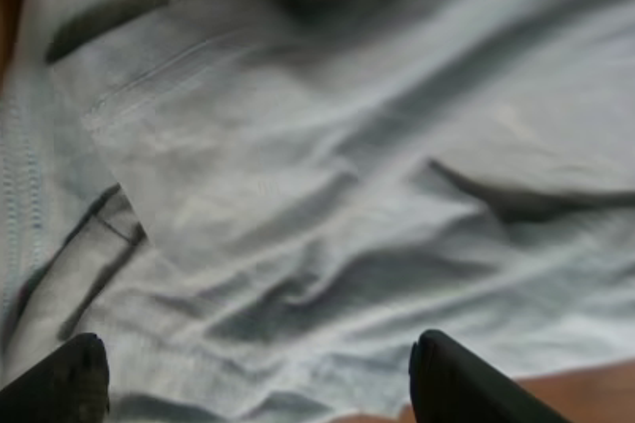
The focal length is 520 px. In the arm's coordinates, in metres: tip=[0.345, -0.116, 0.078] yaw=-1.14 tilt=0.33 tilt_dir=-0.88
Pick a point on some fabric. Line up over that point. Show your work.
Fabric: at (423, 141)
Where the gripper would land: (179, 193)
Error right in the image ≈ 0.091 m
Error up in the image ≈ 0.010 m
Image right, in the arm's axes = (cos(yaw), sin(yaw)) = (cos(-1.14), sin(-1.14)) = (0.418, -0.909)
Image up, in the arm's axes = (-sin(yaw), cos(yaw)) = (0.909, 0.418)
Move = error right × image right + error up × image up = 0.091 × (0.418, -0.909) + 0.010 × (0.909, 0.418) = (0.047, -0.079) m
Goal = tip + move = (0.345, -0.116) + (0.047, -0.079) = (0.392, -0.195) m
Distance to move = √(0.047² + (-0.079)²) = 0.092 m
Lined up before the move (within 0.02 m)? 0.092 ≥ 0.02, so no
